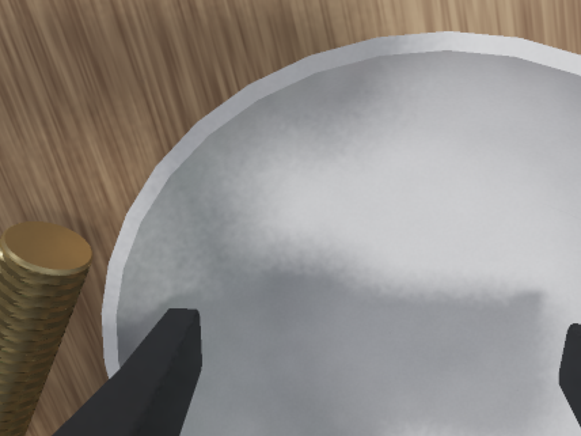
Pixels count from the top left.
Distance of the surface at (490, 16) relative to the bowl at (437, 258) (centimeters)? Format: JSON
=> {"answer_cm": 5.9}
In the actual world, the surface at (117, 91) is how far from the surface at (82, 94) (centimeters)? Format: JSON
=> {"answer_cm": 0.9}
i need the depth for the bowl at (437, 258)
[centimeters] Format: JSON
=> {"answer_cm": 14.9}
Pick the farther one: the surface at (477, 302) or the surface at (490, 16). Format: JSON
=> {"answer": "surface at (477, 302)"}
how far the surface at (542, 284) from the surface at (144, 117)
[centimeters] Format: JSON
=> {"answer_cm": 10.7}
Can you tell how far the surface at (82, 94) is from the camera (centimeters)? Format: JSON
=> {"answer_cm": 14.8}
Depth of the surface at (117, 91) from the viewer (centimeters)? Format: JSON
=> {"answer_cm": 14.7}
Checking: how far is the surface at (276, 279) from the surface at (477, 302) (centimeters)? Format: JSON
=> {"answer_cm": 5.2}
